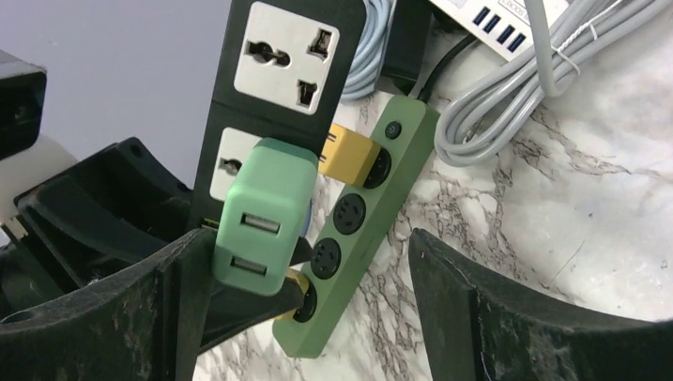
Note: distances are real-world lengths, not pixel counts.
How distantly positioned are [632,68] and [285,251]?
256mm

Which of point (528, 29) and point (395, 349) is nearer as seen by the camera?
point (528, 29)

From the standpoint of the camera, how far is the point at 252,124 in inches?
6.35

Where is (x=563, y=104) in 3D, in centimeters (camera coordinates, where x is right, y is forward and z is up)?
(15.5, 28.1, 5.9)

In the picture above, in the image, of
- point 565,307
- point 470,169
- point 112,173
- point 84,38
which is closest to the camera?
point 565,307

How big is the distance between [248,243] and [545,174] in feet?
0.735

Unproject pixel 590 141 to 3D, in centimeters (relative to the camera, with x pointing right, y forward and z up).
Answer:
(16.2, 26.2, 3.2)

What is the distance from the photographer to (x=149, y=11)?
0.435m

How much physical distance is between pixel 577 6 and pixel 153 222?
11.58 inches

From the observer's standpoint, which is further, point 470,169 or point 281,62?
point 470,169

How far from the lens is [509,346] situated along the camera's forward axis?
2.71 inches

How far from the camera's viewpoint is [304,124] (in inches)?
6.30

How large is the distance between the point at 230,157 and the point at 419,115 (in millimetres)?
202

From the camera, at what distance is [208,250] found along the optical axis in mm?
138

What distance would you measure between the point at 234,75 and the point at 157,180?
93 millimetres

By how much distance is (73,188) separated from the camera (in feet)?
0.565

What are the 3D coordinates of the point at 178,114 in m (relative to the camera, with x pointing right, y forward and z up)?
(-0.201, 0.510, 0.096)

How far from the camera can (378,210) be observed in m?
0.340

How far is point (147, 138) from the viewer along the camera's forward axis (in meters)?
0.507

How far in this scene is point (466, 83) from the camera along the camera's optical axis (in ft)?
1.118

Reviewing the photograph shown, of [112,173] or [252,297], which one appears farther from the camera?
[112,173]

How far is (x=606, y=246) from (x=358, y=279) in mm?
189

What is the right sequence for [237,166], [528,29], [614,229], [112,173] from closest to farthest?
[237,166] < [112,173] < [614,229] < [528,29]
